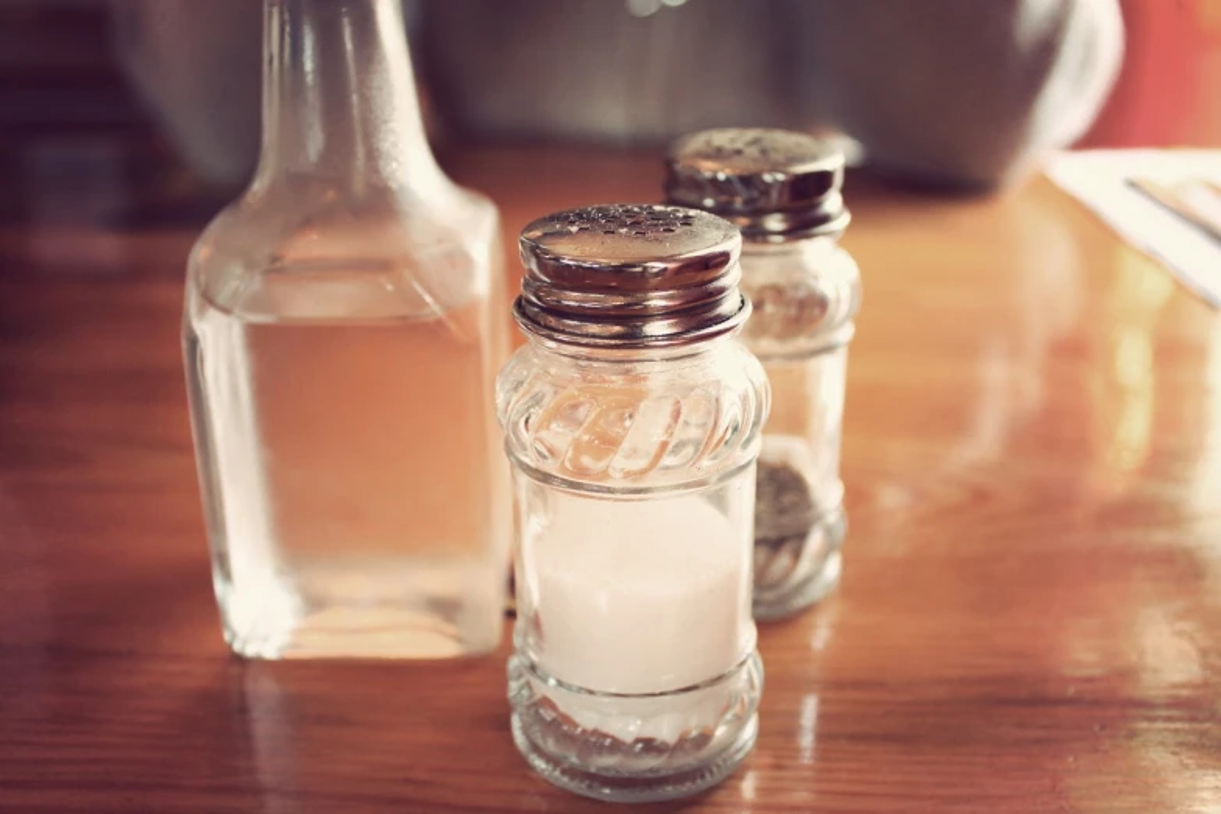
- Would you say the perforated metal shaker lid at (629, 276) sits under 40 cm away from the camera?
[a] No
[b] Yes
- [b]
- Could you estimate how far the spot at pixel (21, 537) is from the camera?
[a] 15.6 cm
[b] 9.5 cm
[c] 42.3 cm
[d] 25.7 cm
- [c]
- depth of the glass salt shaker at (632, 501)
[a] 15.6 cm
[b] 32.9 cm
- [b]
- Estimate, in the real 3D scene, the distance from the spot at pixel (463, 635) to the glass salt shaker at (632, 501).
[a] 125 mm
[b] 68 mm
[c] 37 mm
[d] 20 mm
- [b]
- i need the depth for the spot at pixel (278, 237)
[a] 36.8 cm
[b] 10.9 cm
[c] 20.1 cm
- [a]
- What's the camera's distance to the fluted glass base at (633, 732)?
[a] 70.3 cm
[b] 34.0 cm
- [b]
